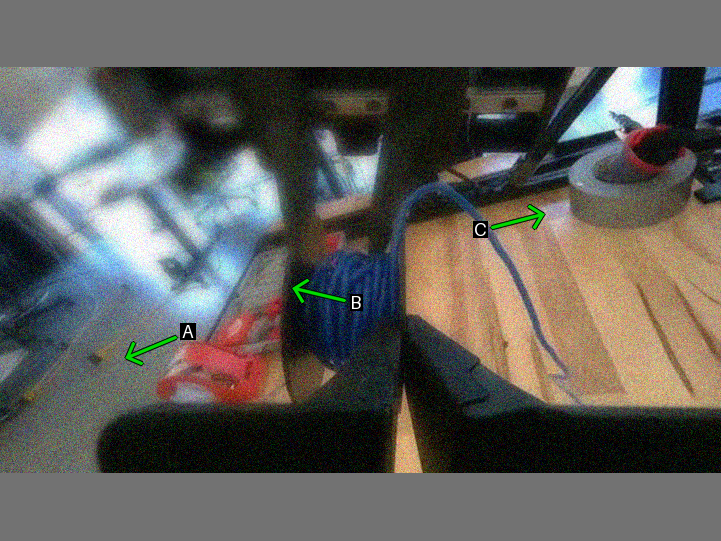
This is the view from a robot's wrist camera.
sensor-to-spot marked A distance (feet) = 7.8
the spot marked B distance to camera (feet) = 0.4
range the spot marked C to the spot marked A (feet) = 8.8
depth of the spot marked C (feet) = 1.8
